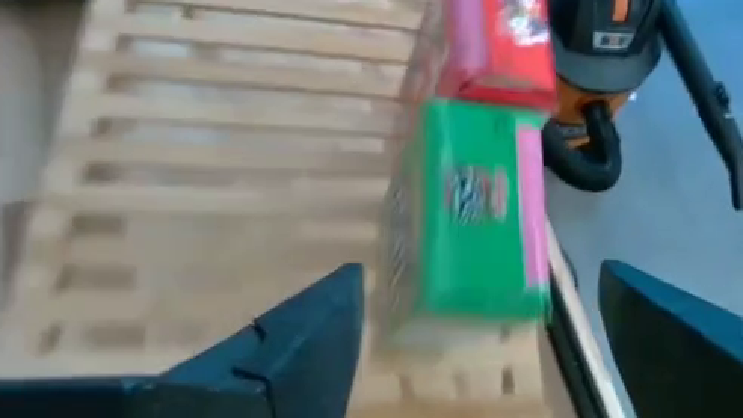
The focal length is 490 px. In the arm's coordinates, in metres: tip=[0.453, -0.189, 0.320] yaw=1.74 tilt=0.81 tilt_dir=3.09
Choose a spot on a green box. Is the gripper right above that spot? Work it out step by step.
Green box: at (465, 219)
Where the gripper would land: (395, 357)
Offset right in the picture ≈ 0.008 m
Offset up in the picture ≈ 0.034 m
Picture right, in the arm's axes = (cos(yaw), sin(yaw)) = (cos(1.74), sin(1.74)) = (-0.168, 0.986)
Picture up, in the arm's axes = (-sin(yaw), cos(yaw)) = (-0.986, -0.168)
Move = offset right × picture right + offset up × picture up = 0.008 × (-0.168, 0.986) + 0.034 × (-0.986, -0.168) = (-0.035, 0.002) m
Goal = tip + move = (0.453, -0.189) + (-0.035, 0.002) = (0.418, -0.187) m
Length of the move = √((-0.035)² + 0.002²) = 0.035 m
Lined up (within 0.02 m)? 0.035 ≥ 0.02, so no
